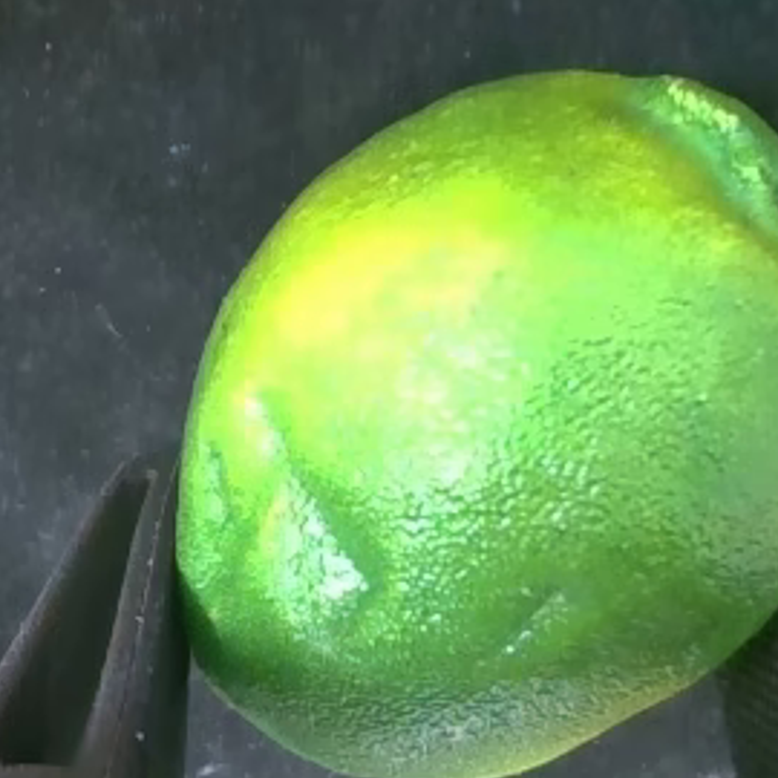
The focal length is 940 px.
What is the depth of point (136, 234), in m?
0.12
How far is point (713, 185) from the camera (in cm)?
8.7
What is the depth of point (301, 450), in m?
0.09
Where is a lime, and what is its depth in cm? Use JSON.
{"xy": [505, 427], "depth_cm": 8.0}
